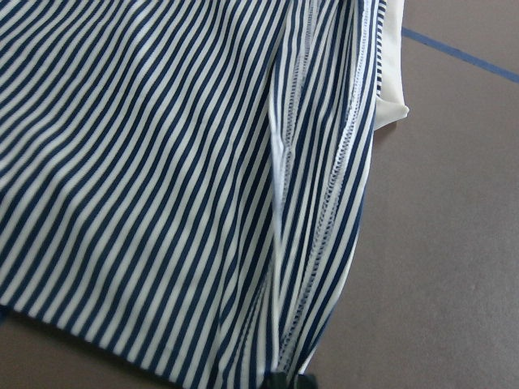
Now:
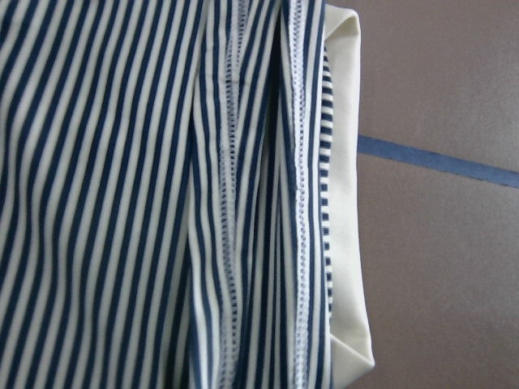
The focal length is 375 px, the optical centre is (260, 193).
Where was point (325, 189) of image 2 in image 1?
[380, 32]
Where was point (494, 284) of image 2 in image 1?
[502, 129]
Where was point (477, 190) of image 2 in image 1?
[488, 76]
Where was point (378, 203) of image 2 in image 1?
[415, 62]
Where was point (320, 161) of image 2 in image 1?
[378, 15]
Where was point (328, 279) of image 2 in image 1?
[379, 73]
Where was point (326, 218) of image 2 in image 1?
[379, 45]
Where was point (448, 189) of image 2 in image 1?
[466, 69]
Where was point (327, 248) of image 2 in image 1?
[379, 59]
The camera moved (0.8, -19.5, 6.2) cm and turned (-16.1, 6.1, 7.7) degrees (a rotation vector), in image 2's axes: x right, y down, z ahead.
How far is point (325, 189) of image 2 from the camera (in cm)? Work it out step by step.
Same point in image 1: (380, 32)
Lens distortion: small
Corrected for the turn = (380, 32) rotated by (16.1, -6.1, -7.7) degrees = (322, -122)
Disparity in y = -122 - 189 = -311 px
Pixels from centre = -122 - 193 = -315 px
Depth = (focal length × move down - pixels from centre × move ahead) / disparity = (375 × (-19.5) - (-315) × 6.2) / (-311) = (-7312.5 - (-1953)) / (-311) = -5359.5 / (-311) = 17.2 cm
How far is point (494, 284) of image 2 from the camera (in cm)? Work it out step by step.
Same point in image 1: (502, 129)
Lens distortion: small
Corrected for the turn = (502, 129) rotated by (16.1, -6.1, -7.7) degrees = (452, -12)
Disparity in y = -12 - 284 = -296 px
Pixels from centre = -12 - 193 = -205 px
Depth = (focal length × move down - pixels from centre × move ahead) / disparity = (375 × (-19.5) - (-205) × 6.2) / (-296) = (-7312.5 - (-1271)) / (-296) = -6041.5 / (-296) = 20.4 cm
